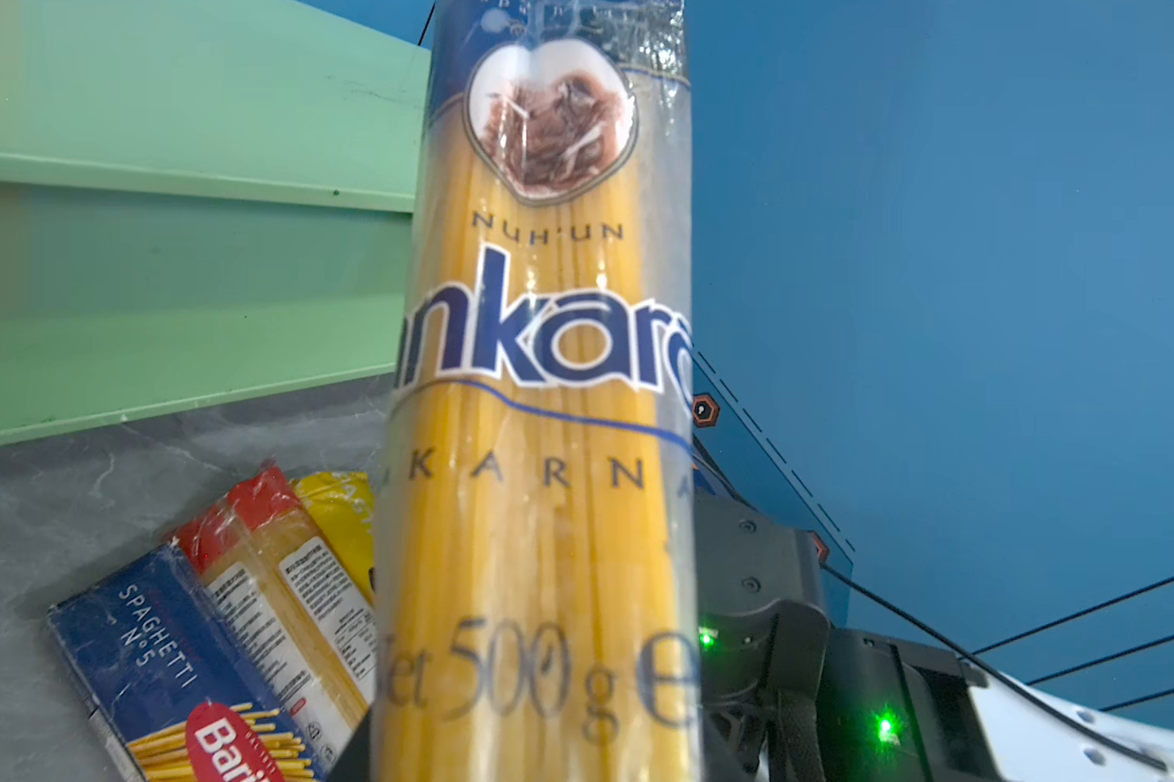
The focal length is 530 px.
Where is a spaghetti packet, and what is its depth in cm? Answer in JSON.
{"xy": [539, 664], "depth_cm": 5.7}
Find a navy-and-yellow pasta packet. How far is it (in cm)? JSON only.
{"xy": [211, 753], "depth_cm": 29.4}
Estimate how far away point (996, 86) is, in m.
0.49
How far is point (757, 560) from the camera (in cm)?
20.3
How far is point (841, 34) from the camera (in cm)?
56.9
